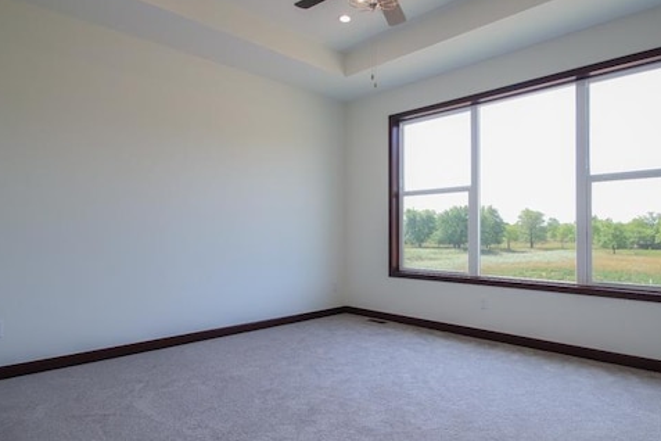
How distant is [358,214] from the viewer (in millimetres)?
5560

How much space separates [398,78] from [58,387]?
4.20m

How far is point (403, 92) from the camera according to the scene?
5014 millimetres

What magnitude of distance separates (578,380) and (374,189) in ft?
10.3

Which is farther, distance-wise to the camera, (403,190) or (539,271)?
(403,190)

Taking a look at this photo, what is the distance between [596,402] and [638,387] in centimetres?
49

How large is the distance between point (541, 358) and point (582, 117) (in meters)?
2.15

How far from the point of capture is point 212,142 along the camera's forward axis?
175 inches

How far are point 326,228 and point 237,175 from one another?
4.60ft

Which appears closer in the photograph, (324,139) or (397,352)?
(397,352)

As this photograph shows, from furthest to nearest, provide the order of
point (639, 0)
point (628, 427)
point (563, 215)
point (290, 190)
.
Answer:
point (290, 190)
point (563, 215)
point (639, 0)
point (628, 427)

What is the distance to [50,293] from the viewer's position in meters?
3.50

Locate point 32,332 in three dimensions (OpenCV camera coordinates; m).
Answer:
(-2.28, 0.86, 3.41)

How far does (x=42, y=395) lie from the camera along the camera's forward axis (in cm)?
290

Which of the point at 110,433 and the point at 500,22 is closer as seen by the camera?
the point at 110,433

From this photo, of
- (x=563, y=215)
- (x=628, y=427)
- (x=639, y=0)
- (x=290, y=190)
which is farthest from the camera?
(x=290, y=190)

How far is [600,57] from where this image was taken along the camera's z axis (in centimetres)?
340

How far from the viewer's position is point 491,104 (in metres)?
4.31

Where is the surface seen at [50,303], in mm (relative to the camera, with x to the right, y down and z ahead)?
(-2203, 652, 3496)

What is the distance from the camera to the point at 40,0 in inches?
132

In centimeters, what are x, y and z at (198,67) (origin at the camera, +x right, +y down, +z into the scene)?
(-131, -155, 432)

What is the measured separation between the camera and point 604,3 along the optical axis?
3.07m

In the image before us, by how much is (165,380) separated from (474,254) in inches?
123
